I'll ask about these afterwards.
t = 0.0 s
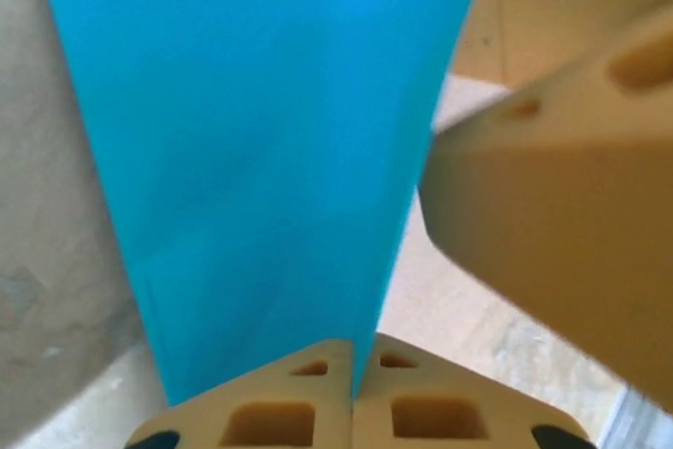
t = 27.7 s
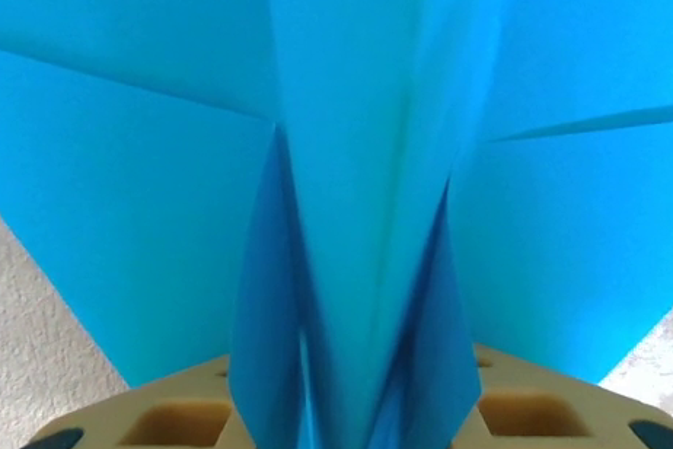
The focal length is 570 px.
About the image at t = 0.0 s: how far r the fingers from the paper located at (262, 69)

It's 0.050 m.

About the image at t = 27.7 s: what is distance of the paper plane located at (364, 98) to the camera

The depth is 0.074 m.

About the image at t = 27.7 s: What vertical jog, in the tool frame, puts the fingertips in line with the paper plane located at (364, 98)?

Jog 0.046 m up.

